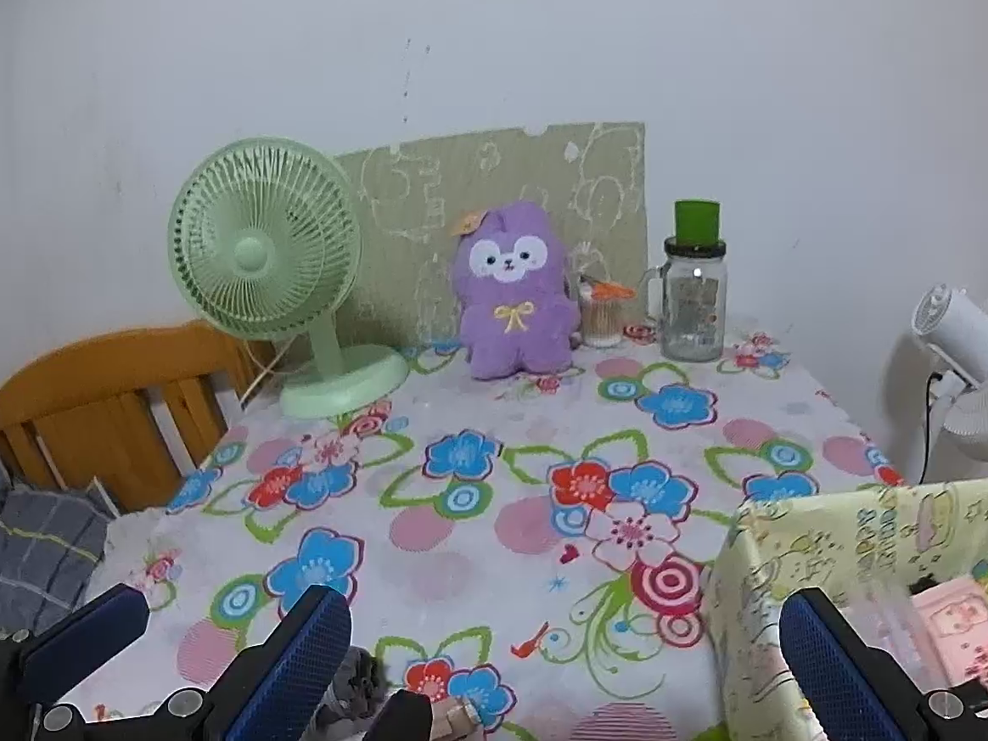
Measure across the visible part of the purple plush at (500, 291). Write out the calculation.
Physical size: about 12.8 cm
Endpoints: (457, 297), (565, 283)
Size in the image = sqrt((565 - 457)^2 + (297 - 283)^2) = 109 px
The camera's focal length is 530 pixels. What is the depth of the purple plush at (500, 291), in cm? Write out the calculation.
Depth = focal length * physical size / size in the image = 530 * 12.8 / 109 = 62.2 cm
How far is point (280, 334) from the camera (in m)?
0.487
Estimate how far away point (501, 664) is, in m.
0.288
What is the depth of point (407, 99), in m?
0.534
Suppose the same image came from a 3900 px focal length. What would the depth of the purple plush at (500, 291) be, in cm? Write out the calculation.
Depth = focal length * physical size / size in the image = 3900 * 12.8 / 109 = 458.0 cm
